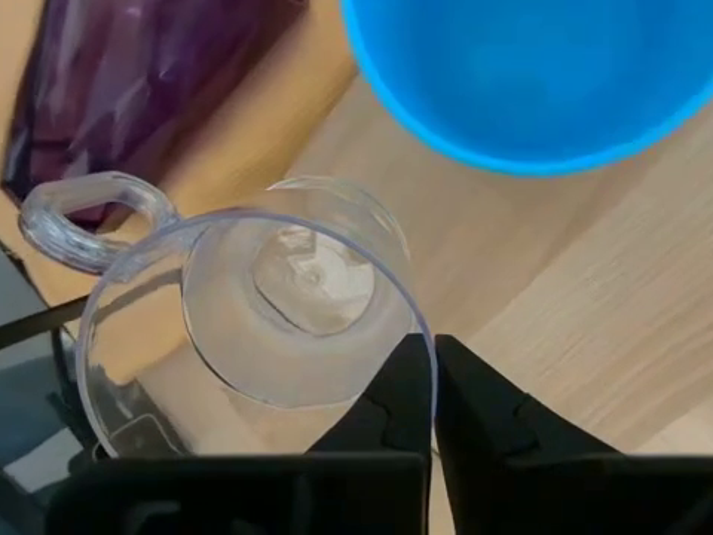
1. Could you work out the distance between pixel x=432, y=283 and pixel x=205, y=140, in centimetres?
12.6 cm.
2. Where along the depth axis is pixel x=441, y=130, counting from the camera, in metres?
0.108 m.
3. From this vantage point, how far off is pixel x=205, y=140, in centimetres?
23.3 cm.
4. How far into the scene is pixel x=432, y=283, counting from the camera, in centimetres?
20.9 cm.
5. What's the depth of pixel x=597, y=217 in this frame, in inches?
7.1 in.
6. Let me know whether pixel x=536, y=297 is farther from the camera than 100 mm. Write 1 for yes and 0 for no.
1
